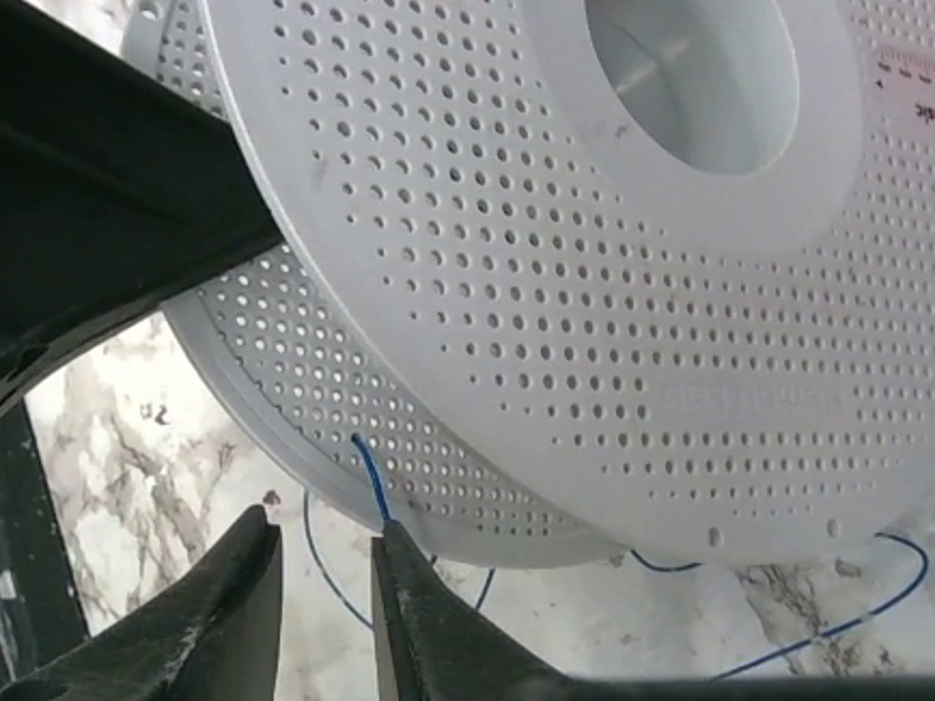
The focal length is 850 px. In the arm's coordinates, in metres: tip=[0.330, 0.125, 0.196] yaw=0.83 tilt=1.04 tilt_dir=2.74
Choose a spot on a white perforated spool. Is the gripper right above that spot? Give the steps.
White perforated spool: at (705, 296)
Spot straight below the gripper: (445, 530)
Error right in the picture ≈ 0.061 m
Error up in the picture ≈ 0.041 m
Picture right, in the arm's axes = (cos(yaw), sin(yaw)) = (cos(0.83), sin(0.83)) = (0.675, 0.738)
Picture up, in the arm's axes = (-sin(yaw), cos(yaw)) = (-0.738, 0.675)
Move = error right · picture right + error up · picture up = 0.061 · (0.675, 0.738) + 0.041 · (-0.738, 0.675) = (0.011, 0.073) m
Goal = tip + move = (0.330, 0.125) + (0.011, 0.073) = (0.341, 0.198) m
Distance to move = √(0.011² + 0.073²) = 0.074 m
Lined up (within 0.02 m)? 0.074 ≥ 0.02, so no
